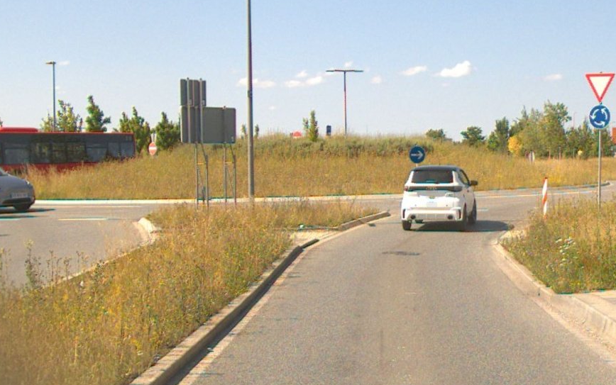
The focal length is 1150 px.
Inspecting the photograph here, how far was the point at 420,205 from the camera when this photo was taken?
26762 millimetres

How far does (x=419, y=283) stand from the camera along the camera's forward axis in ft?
54.7

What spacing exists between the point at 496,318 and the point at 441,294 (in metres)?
2.34

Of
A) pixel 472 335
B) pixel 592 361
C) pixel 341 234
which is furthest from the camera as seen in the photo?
pixel 341 234

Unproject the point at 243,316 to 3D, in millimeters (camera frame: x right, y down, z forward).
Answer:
(-709, 1325, 12919)

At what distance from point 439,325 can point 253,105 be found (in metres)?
17.2

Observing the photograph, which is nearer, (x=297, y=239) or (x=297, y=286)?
(x=297, y=286)

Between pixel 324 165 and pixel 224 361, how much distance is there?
3442 centimetres

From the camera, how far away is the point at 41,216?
3465 centimetres

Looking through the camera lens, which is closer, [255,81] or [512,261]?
[512,261]

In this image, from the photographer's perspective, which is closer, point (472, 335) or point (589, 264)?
point (472, 335)

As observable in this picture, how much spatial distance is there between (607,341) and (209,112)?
20.1 m

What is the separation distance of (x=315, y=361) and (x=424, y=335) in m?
1.83

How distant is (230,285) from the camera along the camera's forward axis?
48.1ft

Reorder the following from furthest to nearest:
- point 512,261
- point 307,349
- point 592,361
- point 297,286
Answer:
point 512,261, point 297,286, point 307,349, point 592,361

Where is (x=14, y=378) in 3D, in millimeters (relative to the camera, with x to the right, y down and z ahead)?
(-1829, 1113, 7382)

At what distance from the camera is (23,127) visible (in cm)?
5893

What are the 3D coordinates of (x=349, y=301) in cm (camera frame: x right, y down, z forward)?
(52, 129, 1429)

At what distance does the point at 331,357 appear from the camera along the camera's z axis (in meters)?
9.96

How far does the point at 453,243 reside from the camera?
76.6 ft

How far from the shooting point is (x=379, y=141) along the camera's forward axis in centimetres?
4726

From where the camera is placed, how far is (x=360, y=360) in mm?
9750

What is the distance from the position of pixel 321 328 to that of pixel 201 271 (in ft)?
6.22
